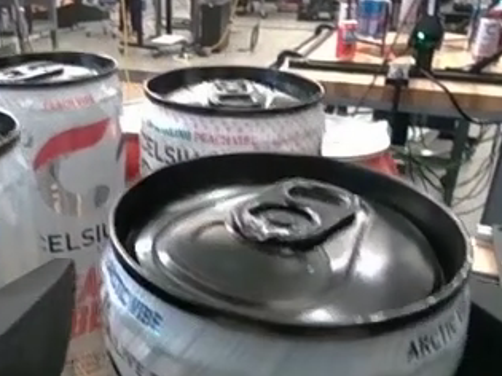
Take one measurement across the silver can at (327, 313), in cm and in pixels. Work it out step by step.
True size ≈ 5.3 cm
Opposite edges: (104, 313), (469, 313)
Apparent size = 469 - 104 = 365 px
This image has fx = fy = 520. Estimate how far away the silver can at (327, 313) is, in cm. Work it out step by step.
Distance from the camera = focal length · true size / apparent size = 520 · 5.3 / 365 = 7.6 cm
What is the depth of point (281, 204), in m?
0.088
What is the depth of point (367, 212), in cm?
8.9
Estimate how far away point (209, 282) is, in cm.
7.4
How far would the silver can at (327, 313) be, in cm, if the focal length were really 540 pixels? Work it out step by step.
Distance from the camera = focal length · true size / apparent size = 540 · 5.3 / 365 = 7.8 cm
